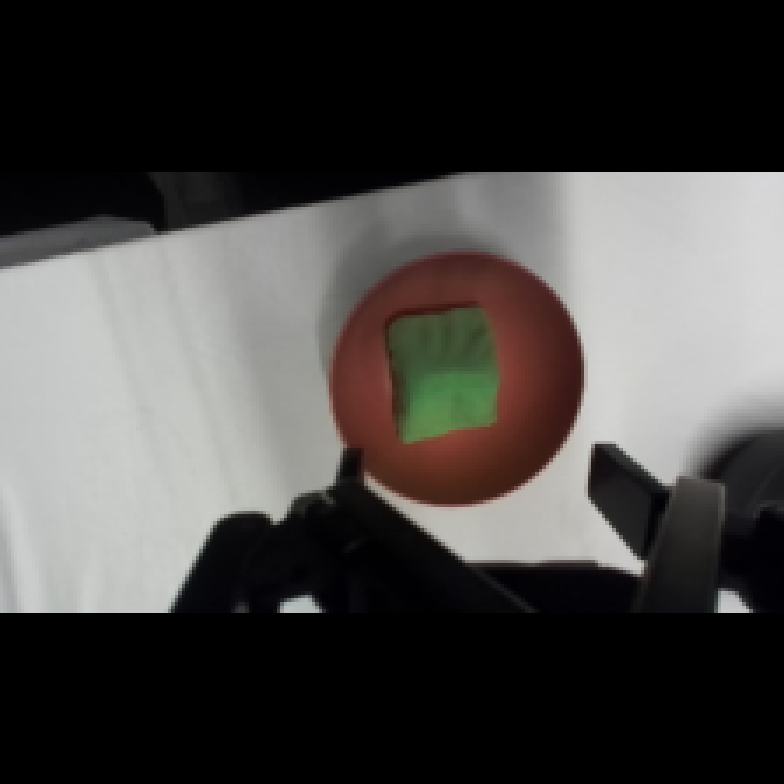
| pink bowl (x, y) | x=533, y=334 |
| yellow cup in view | no |
